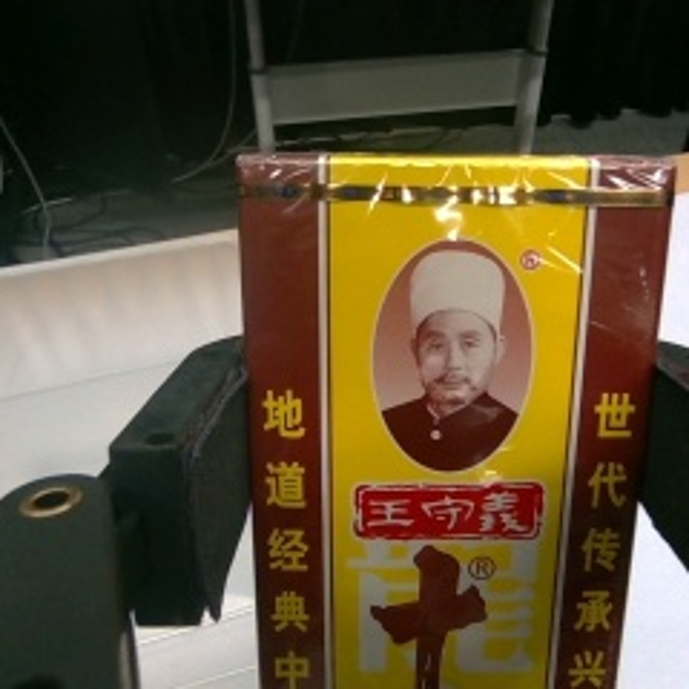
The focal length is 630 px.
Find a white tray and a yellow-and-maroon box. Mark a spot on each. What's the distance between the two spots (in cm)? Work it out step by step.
White tray: pixel (15, 388), depth ~ 23.5 cm
Yellow-and-maroon box: pixel (452, 432), depth ~ 8.6 cm
Offset across the image ~ 14.9 cm
Depth offset = 23.5 - 8.6 = 14.9 cm
Total distance = sqrt(offset across the image**2 + depth offset**2) = sqrt(14.9**2 + 14.9**2) = 21.1 cm
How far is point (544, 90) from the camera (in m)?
1.981
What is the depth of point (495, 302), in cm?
8.3
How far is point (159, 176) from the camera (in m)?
1.460
